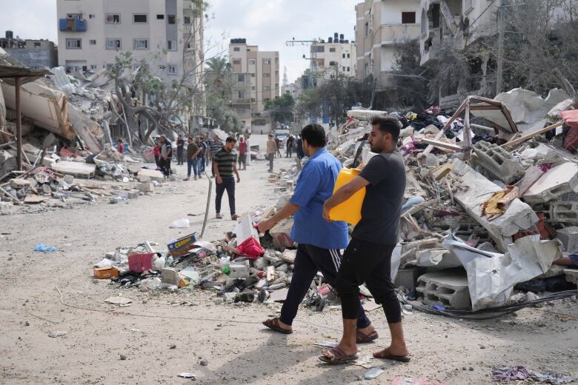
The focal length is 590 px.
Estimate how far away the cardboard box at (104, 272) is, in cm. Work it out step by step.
Endpoints: (93, 274), (119, 271)
True size ≈ 30.3 cm
Size in the image = √((119 - 93)² + (274 - 271)²) = 26 px
Depth = focal length · true size / size in the image = 590 · 30.3 / 26 = 687.6 cm
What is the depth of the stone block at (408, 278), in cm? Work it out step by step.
Endpoints: (396, 274), (420, 274)
True size ≈ 24.2 cm
Size in the image = 420 - 396 = 24 px
Depth = focal length · true size / size in the image = 590 · 24.2 / 24 = 594.9 cm
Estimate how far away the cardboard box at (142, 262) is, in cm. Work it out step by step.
Endpoints: (127, 261), (152, 261)
True size ≈ 28.7 cm
Size in the image = 152 - 127 = 25 px
Depth = focal length · true size / size in the image = 590 · 28.7 / 25 = 677.3 cm
